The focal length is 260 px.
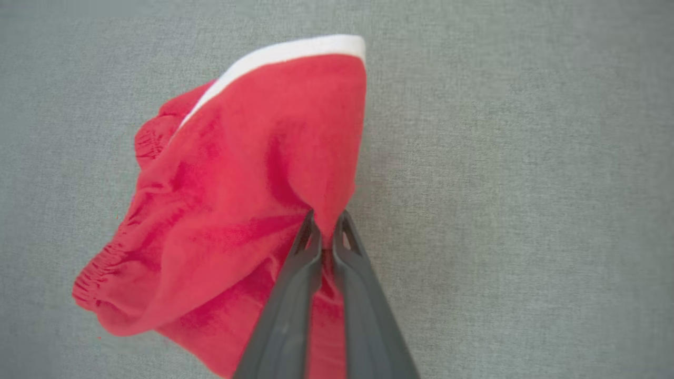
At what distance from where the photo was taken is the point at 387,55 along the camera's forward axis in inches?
7.31

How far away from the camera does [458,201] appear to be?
0.164 meters

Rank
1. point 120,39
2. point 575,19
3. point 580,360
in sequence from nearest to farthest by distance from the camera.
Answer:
1. point 580,360
2. point 575,19
3. point 120,39

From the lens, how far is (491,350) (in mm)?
155

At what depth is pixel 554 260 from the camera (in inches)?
6.13

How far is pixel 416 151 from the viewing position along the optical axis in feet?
0.561

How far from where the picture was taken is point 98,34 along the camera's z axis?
0.221 m

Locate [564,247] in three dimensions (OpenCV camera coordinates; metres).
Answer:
(0.143, 0.037, 0.156)

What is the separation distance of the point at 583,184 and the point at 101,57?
15.11 inches

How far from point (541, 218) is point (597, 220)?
3.7 cm

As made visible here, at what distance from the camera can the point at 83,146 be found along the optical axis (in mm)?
200

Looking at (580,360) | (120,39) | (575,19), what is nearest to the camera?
(580,360)

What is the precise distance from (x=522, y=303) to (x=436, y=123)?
0.410ft

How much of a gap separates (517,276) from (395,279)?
0.075 metres

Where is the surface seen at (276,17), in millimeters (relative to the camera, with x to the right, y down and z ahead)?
(-47, -136, 203)

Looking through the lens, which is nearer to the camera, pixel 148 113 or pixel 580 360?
pixel 580 360

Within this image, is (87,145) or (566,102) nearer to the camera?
(566,102)

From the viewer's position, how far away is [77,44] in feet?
0.729

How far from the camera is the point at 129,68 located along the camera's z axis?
208 millimetres

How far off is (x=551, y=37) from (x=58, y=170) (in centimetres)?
39.4

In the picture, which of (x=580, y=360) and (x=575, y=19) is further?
(x=575, y=19)

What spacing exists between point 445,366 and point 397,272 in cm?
6.4

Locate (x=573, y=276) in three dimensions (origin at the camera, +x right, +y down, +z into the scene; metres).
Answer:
(0.147, 0.055, 0.154)
